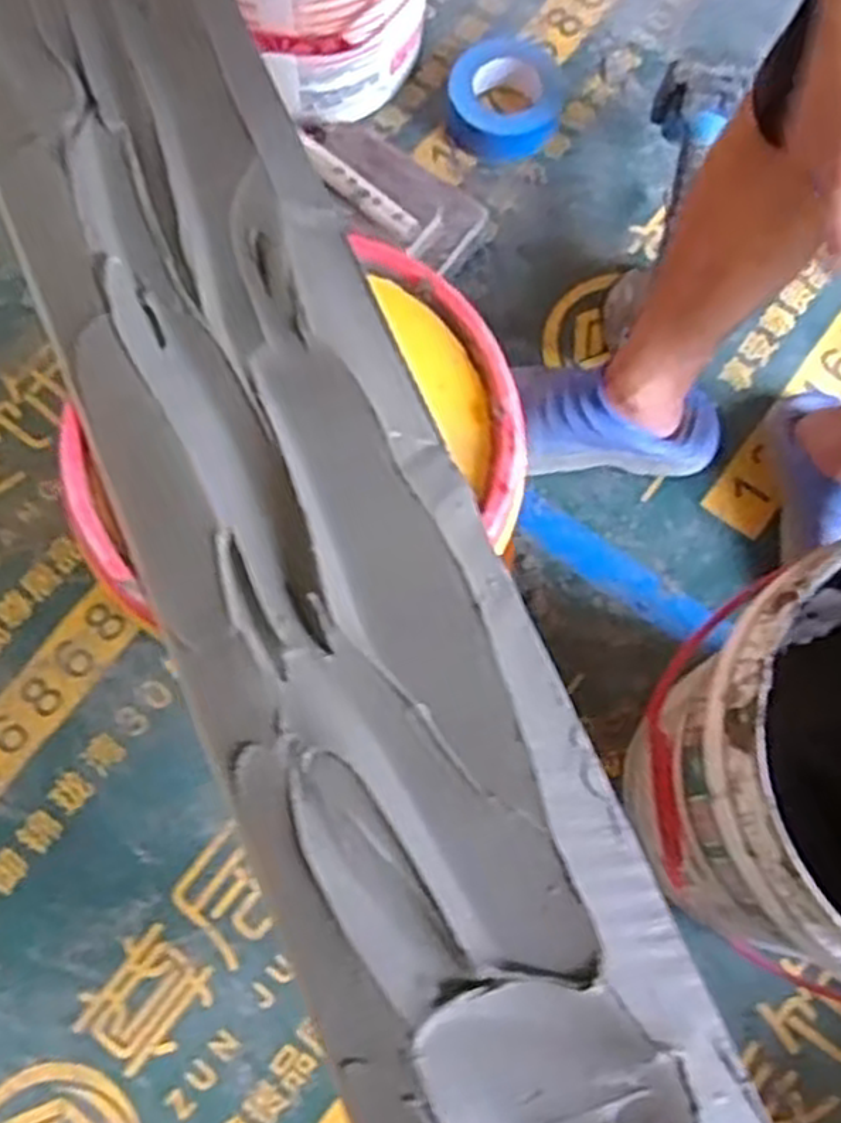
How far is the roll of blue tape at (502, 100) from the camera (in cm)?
109.9
